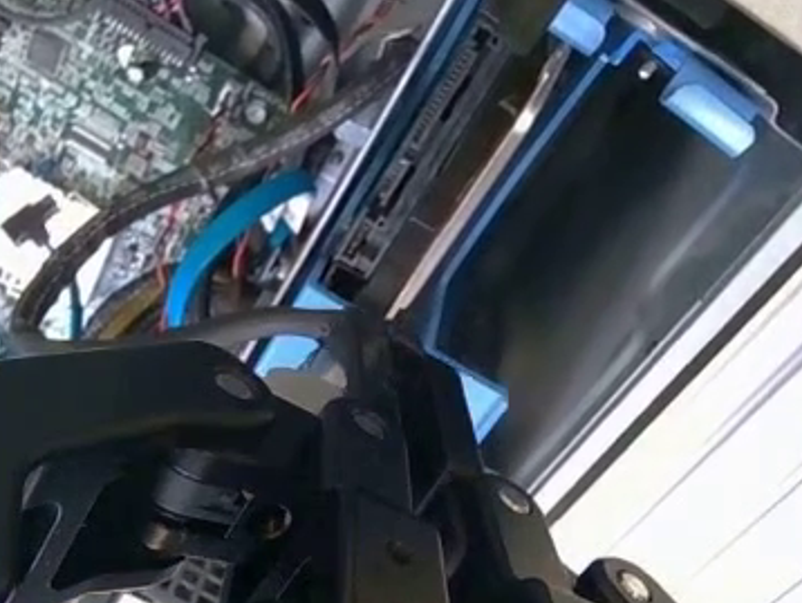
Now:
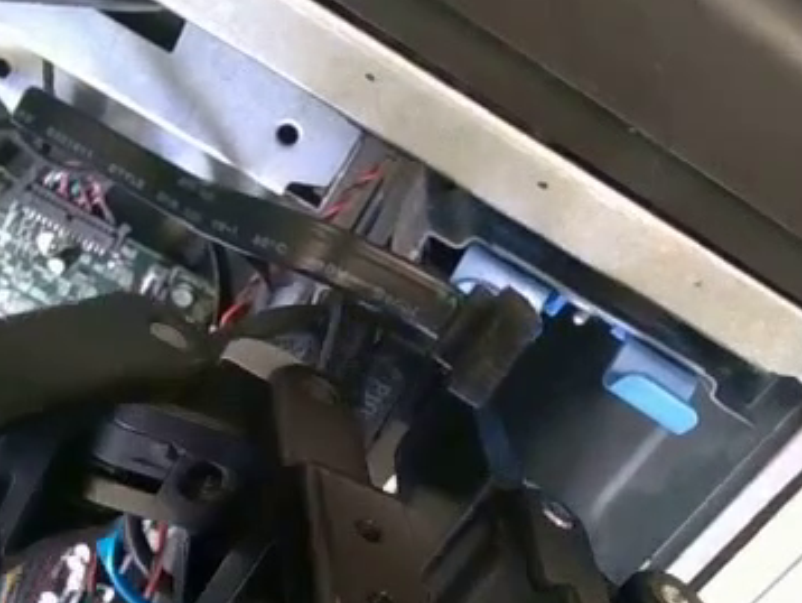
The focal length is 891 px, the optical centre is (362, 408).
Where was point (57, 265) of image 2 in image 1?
[136, 76]
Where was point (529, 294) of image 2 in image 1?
[588, 6]
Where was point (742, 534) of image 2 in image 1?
[794, 262]
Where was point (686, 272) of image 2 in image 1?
out of view
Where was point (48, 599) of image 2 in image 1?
hidden
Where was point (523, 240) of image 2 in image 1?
out of view
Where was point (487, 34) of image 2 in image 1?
out of view
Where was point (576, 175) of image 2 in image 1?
out of view
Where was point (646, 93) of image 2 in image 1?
out of view
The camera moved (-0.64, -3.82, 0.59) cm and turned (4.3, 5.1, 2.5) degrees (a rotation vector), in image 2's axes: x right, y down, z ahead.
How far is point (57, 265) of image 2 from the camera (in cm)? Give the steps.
Same point in image 1: (136, 76)
Lens distortion: small
With the camera's turn undone = (136, 76) rotated by (-4.3, -5.1, -2.5) degrees = (43, 154)
Shift in y = 154 - 265 = -111 px
Pixels from centre = 154 - 408 = -254 px
Depth = (focal length × move down - pixels from centre × move ahead) / shift = (891 × (-3.82) - (-254) × 0.59) / (-111) = (-3403.62 - (-149.86)) / (-111) = -3253.76 / (-111) = 29.3 cm
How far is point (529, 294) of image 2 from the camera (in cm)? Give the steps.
Same point in image 1: (588, 6)
Lens distortion: small
With the camera's turn undone = (588, 6) rotated by (-4.3, -5.1, -2.5) degrees = (484, 83)
Shift in y = 83 - 294 = -211 px
Pixels from centre = 83 - 408 = -325 px
Depth = (focal length × move down - pixels from centre × move ahead) / shift = (891 × (-3.82) - (-325) × 0.59) / (-211) = (-3403.62 - (-191.75)) / (-211) = -3211.87 / (-211) = 15.2 cm
